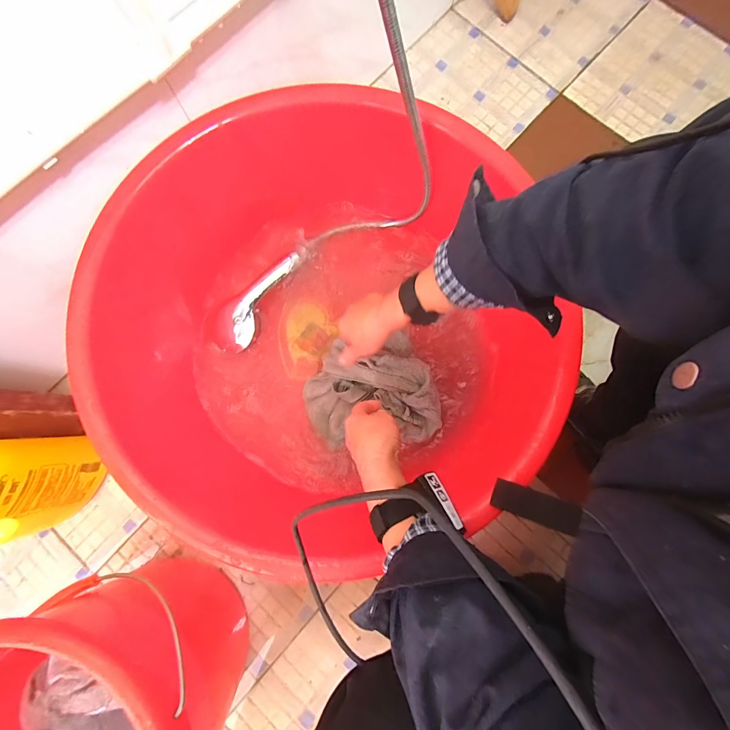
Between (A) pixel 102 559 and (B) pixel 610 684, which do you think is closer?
(B) pixel 610 684

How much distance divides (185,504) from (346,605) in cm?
31.1

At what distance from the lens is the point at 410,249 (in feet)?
1.992

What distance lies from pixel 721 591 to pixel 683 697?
42 millimetres

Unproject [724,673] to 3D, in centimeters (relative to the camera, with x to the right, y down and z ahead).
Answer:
(11.8, 10.1, 11.4)

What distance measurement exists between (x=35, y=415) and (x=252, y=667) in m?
0.474

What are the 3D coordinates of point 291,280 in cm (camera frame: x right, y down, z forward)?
(-12.5, -14.3, 59.1)

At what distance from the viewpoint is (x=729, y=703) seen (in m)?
0.109

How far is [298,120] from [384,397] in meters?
0.415

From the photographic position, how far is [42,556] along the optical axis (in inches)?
21.84

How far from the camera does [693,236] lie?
194 mm

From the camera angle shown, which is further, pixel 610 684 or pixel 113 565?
pixel 113 565

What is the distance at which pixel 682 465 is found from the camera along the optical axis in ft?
0.587

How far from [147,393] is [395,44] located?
50.0 cm

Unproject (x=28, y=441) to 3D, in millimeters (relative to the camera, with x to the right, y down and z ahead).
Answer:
(-442, 101, 457)

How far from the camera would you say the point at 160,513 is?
15.13 inches

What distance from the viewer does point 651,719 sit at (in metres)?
0.131

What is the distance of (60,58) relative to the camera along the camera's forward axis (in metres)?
0.321

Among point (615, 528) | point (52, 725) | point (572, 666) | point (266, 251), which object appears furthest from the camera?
point (266, 251)

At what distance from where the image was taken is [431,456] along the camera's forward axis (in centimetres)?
53.8

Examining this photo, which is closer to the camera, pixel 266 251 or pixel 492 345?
pixel 492 345

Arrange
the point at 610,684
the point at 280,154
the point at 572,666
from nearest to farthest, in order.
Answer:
the point at 610,684
the point at 572,666
the point at 280,154
